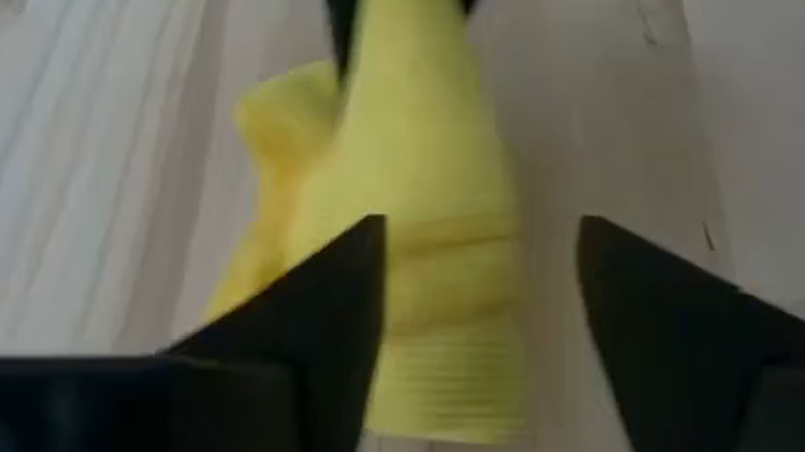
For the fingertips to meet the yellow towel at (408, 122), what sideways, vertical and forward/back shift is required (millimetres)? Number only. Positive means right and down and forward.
-18, -13, +36

